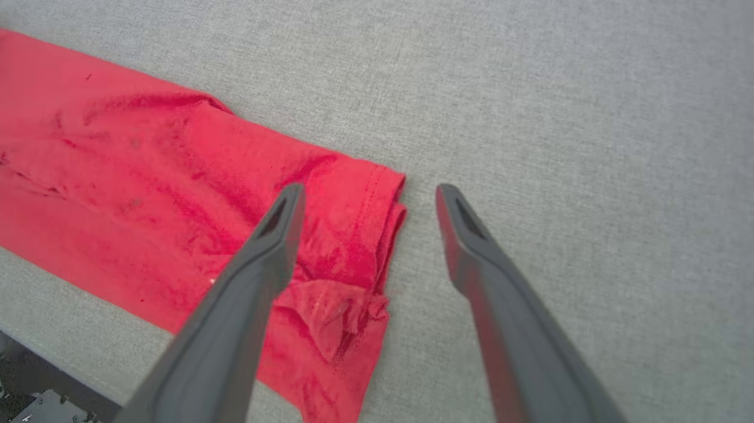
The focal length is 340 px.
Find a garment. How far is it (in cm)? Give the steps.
Position in the image: (117, 180)
Edges: (109, 301), (196, 90)
Apparent size = √((196 − 109)² + (301 − 90)²) = 228 px
Actual size ≈ 14.2 cm
Depth = focal length × actual size / apparent size = 340 × 14.2 / 228 = 21.2 cm
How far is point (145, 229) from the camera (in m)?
0.200
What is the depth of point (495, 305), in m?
0.070
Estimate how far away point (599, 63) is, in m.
0.216
